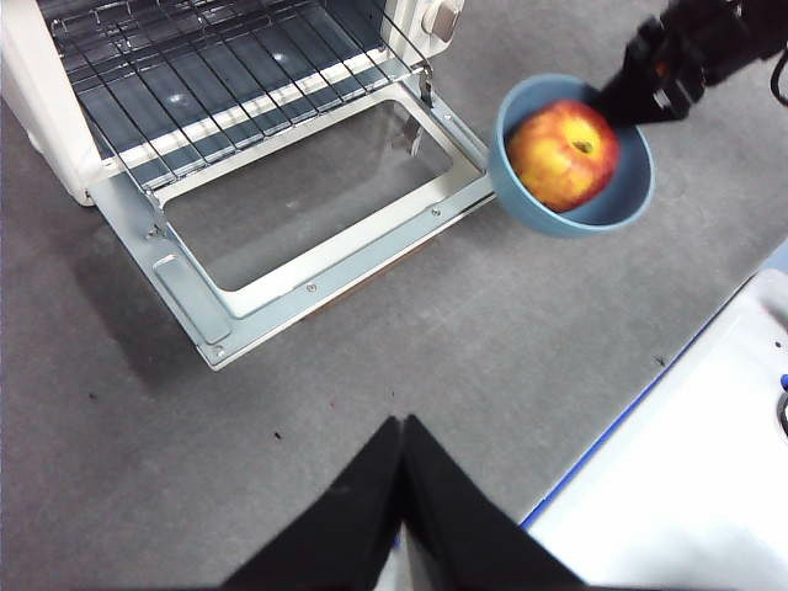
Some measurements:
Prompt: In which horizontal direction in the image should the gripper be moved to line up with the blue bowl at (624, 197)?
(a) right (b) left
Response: (a)

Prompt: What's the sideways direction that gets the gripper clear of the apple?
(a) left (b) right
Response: (a)

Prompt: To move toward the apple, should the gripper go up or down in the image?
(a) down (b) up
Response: (b)

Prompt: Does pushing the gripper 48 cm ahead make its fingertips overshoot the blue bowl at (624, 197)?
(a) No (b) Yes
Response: (b)

